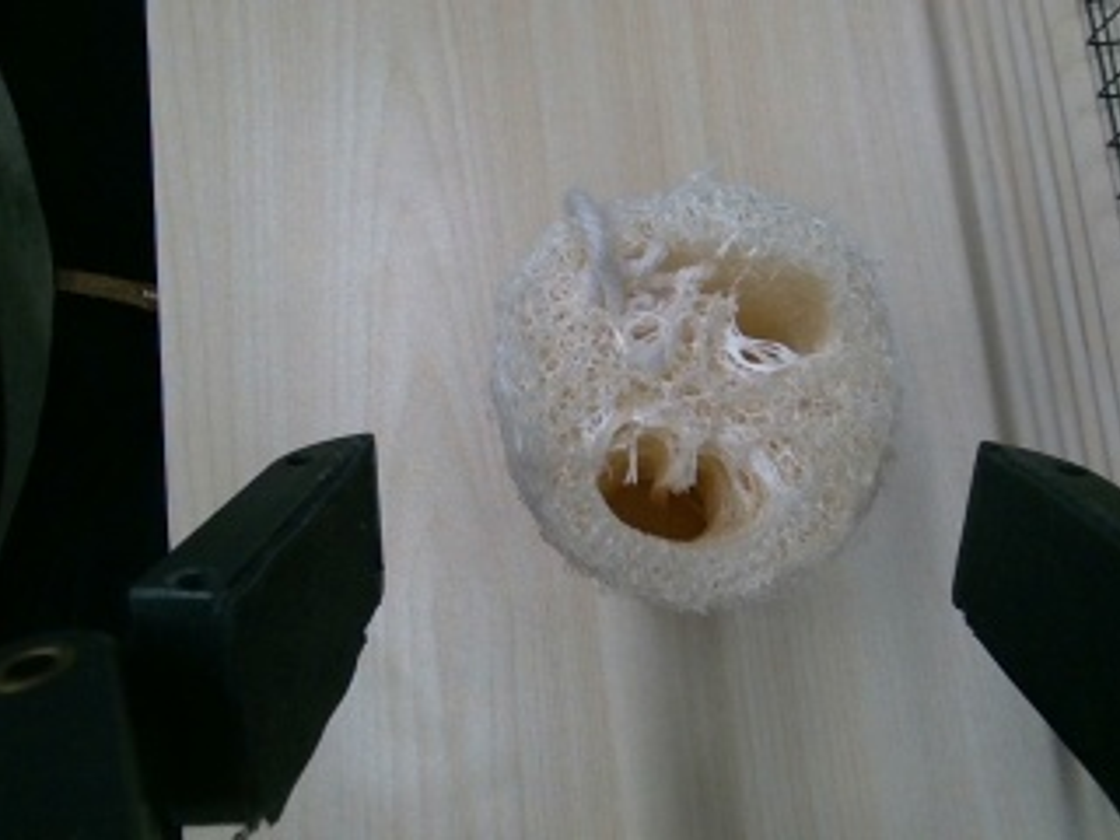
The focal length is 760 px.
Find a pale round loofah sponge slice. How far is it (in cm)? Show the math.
Pixel: (694, 362)
Edge pixels: (671, 193), (720, 603)
Apparent size = √((720 - 671)² + (603 - 193)²) = 413 px
Real size ≈ 5.7 cm
Depth = focal length × real size / apparent size = 760 × 5.7 / 413 = 10.5 cm
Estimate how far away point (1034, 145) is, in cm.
18.6
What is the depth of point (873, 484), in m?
0.108
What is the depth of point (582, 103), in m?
0.197
